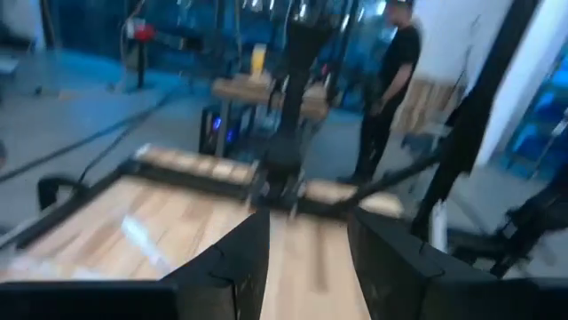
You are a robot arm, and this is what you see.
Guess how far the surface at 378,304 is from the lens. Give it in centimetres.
Roughly 8.0 cm.

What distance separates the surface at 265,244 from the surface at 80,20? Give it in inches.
Roughly 224.3 in.

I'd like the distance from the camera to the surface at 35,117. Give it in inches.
Roughly 113.8 in.

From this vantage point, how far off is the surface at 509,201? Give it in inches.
Roughly 126.1 in.

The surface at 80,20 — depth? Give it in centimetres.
Roughly 432.0 cm.

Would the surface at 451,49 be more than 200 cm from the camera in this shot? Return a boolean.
True

